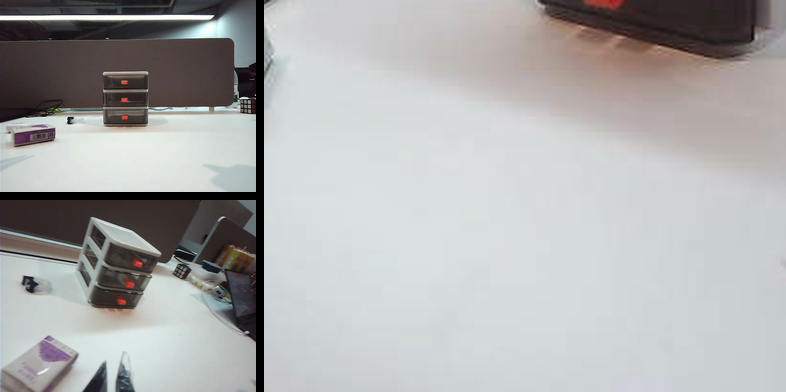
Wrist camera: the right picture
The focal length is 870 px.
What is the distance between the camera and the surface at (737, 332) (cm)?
About 28.3 centimetres

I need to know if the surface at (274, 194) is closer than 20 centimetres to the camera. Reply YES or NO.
NO

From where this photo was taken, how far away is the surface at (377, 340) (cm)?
About 30.5 centimetres

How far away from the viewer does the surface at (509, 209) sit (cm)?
About 34.8 centimetres

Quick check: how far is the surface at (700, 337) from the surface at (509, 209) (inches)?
About 3.8 inches

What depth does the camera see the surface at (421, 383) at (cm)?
About 28.7 centimetres

